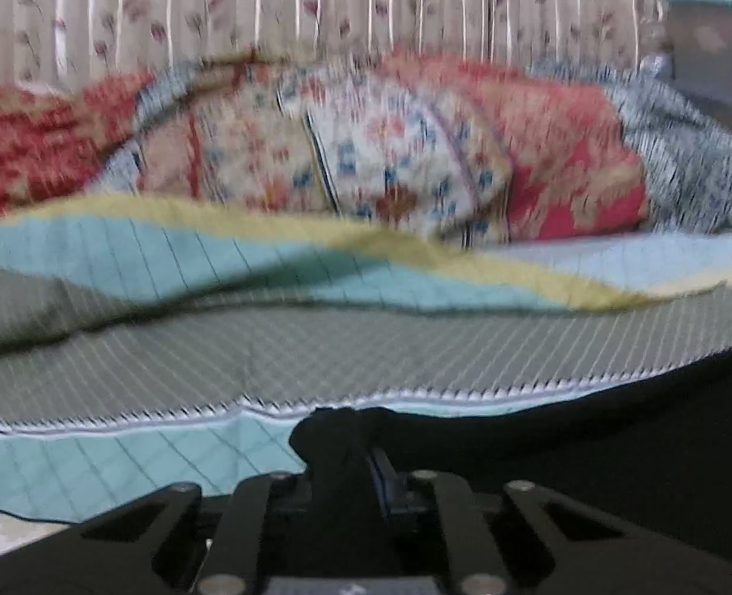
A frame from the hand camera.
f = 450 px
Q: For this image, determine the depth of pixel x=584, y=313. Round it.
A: about 35 cm
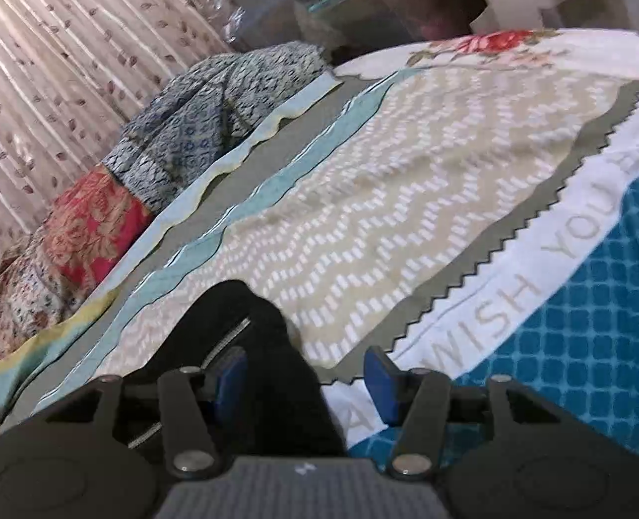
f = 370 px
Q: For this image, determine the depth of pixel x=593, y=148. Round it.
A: about 16 cm
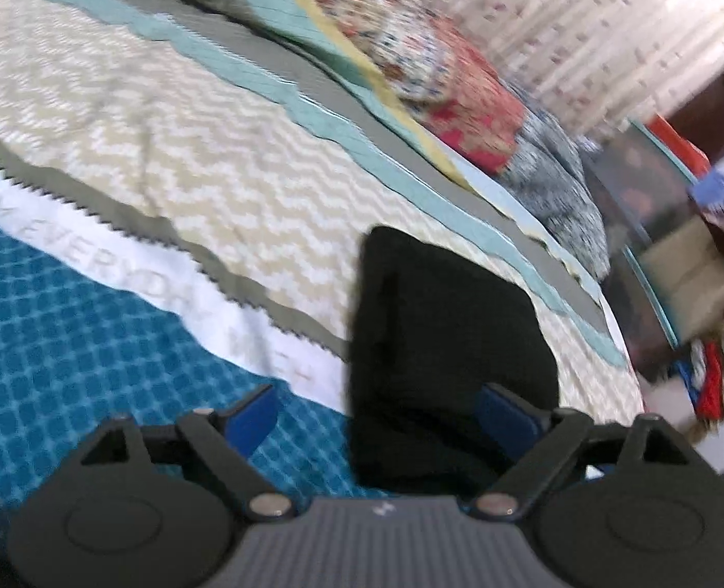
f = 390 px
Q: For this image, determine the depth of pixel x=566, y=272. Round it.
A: about 78 cm
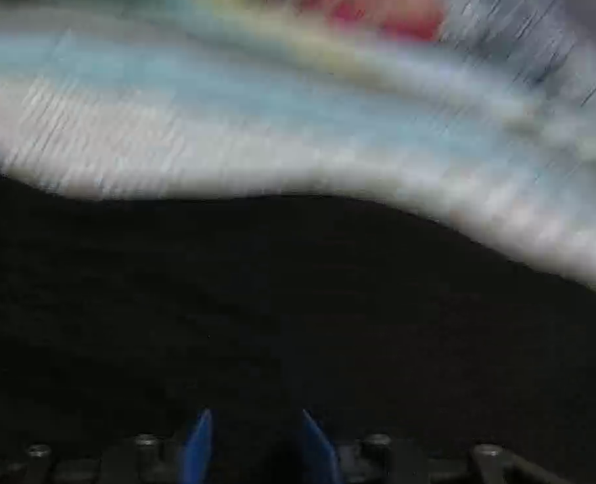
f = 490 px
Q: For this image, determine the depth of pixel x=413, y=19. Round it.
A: about 62 cm
